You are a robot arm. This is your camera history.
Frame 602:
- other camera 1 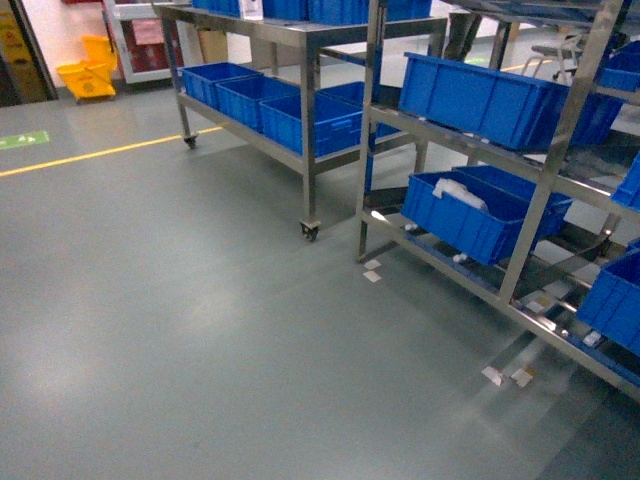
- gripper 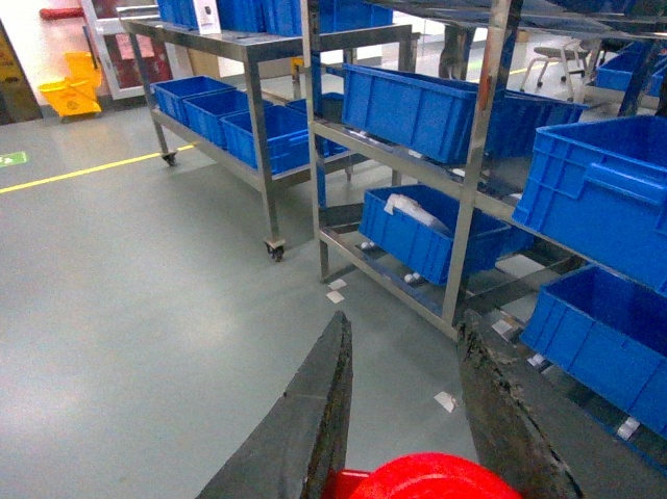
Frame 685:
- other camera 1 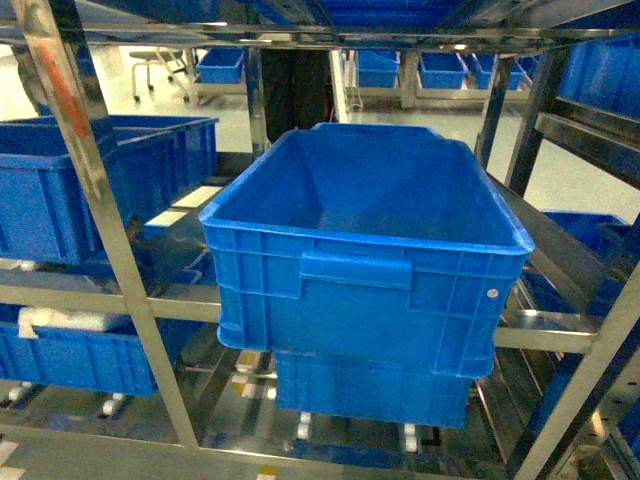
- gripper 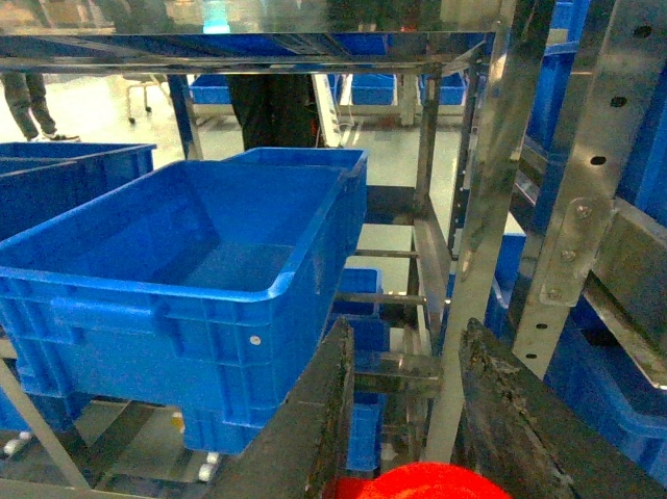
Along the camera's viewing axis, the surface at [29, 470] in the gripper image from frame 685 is 0.87 metres out.
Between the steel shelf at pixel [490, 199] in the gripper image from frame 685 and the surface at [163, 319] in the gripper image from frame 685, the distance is 0.31 metres.
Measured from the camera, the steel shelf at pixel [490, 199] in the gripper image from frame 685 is 0.37 metres away.
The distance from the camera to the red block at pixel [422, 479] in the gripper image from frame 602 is 0.06 metres.
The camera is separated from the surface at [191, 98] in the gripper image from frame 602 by 2.19 metres.
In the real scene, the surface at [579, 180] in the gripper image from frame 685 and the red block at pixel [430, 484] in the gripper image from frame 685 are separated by 0.39 metres, point to point.
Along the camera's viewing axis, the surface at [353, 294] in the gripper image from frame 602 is 1.64 metres out.
